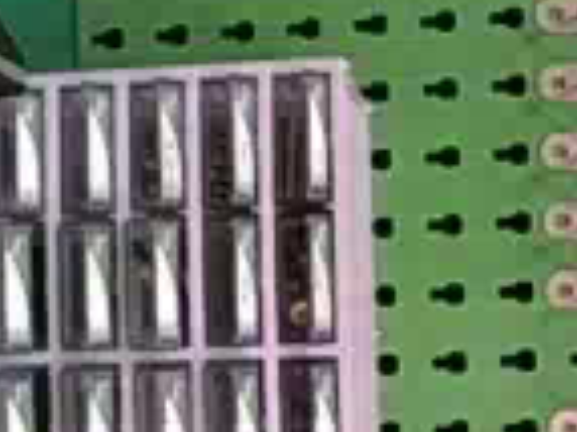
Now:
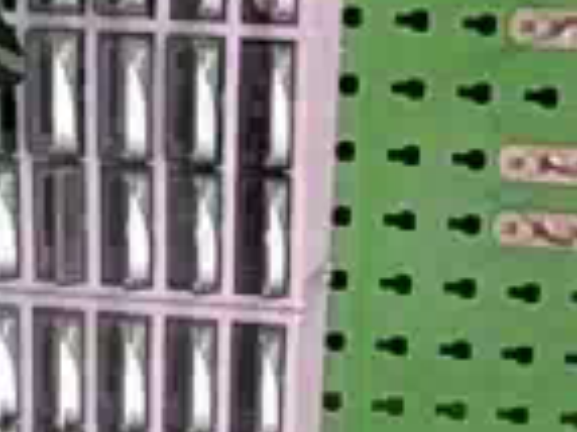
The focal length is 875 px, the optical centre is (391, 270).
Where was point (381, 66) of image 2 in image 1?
[420, 343]
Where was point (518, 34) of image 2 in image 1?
[557, 298]
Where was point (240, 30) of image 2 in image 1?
[277, 351]
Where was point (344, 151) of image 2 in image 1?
out of view
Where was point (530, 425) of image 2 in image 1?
out of view
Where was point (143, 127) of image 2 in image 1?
out of view
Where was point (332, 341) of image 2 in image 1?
out of view
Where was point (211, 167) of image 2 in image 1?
out of view
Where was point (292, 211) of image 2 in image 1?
out of view
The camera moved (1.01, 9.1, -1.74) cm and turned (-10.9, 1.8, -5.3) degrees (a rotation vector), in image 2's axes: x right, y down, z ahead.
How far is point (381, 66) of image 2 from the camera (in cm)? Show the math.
In image 1: (420, 343)
Lens distortion: small
Without the rotation = (420, 343) rotated by (10.9, -1.8, 5.3) degrees = (393, 177)
Parallax in y = 177 - 66 = 111 px
Pixels from centre = 177 - 270 = -93 px
Depth = (focal length * move down - pixels from centre * move ahead) / parallax = (875 * 9.1 - (-93) * (-1.74)) / 111 = (7962.5 - 161.82) / 111 = 7800.68 / 111 = 70.3 cm
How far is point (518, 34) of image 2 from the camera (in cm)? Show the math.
In image 1: (557, 298)
Lens distortion: small
Without the rotation = (557, 298) rotated by (10.9, -1.8, 5.3) degrees = (535, 145)
Parallax in y = 145 - 34 = 111 px
Pixels from centre = 145 - 270 = -125 px
Depth = (focal length * move down - pixels from centre * move ahead) / parallax = (875 * 9.1 - (-125) * (-1.74)) / 111 = (7962.5 - 217.5) / 111 = 7745 / 111 = 69.8 cm
